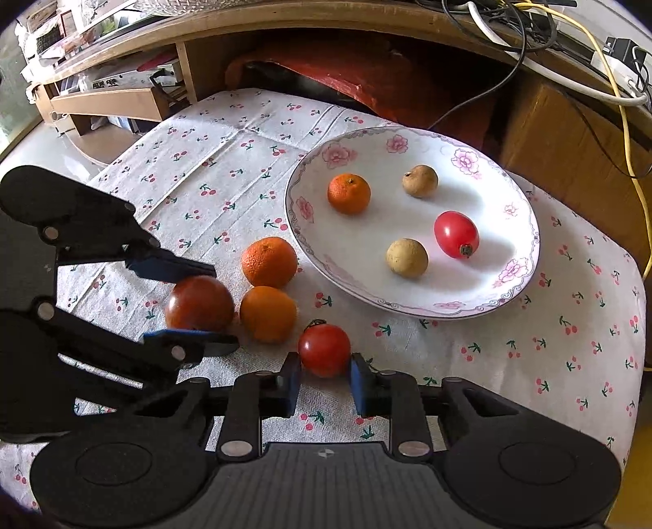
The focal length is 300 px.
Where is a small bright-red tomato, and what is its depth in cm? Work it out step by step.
Location: (324, 348)
Opposite edges: (315, 375), (332, 324)
Size in pixels = √((332 - 315)² + (375 - 324)²) = 54 px
True size ≈ 2.6 cm
Depth = focal length · true size / size in pixels = 300 · 2.6 / 54 = 14.4 cm
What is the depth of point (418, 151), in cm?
24.0
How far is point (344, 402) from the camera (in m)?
0.157
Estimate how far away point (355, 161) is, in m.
0.238
